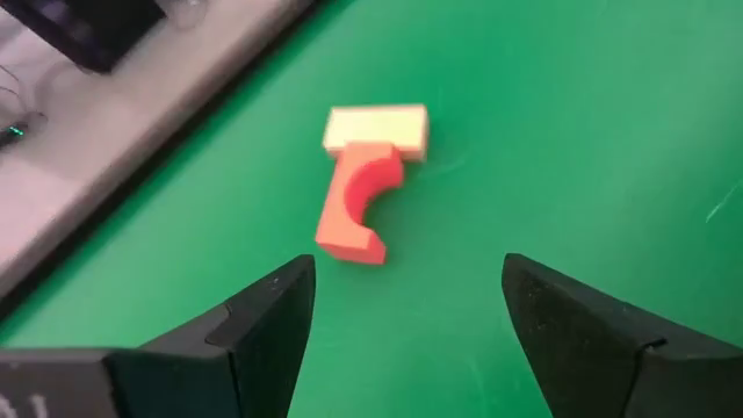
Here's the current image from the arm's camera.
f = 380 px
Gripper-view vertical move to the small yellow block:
Up.
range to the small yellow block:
219 millimeters.
